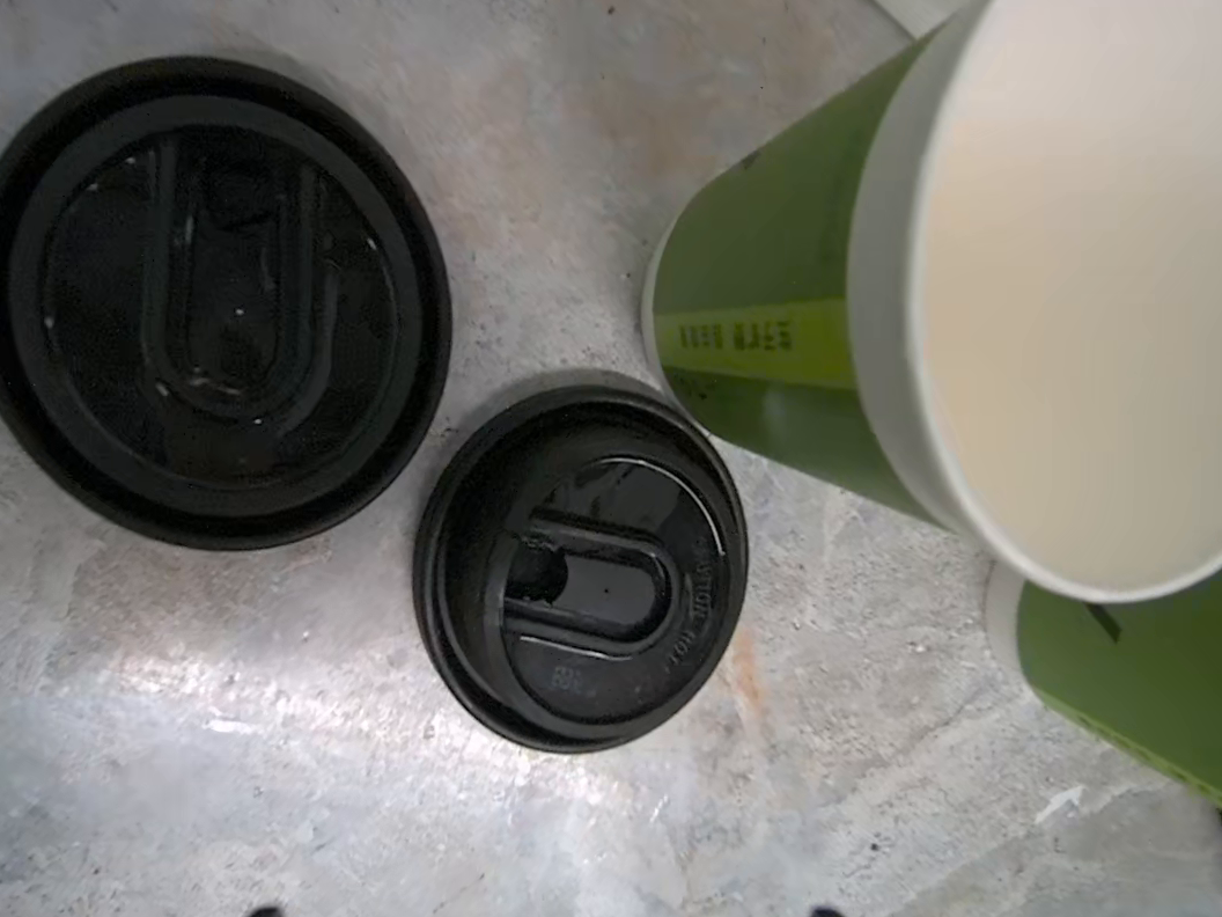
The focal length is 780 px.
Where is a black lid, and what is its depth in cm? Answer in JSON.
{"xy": [204, 250], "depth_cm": 14.3}
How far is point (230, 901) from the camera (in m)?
0.190
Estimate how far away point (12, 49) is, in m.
0.152
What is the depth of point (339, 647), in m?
0.188
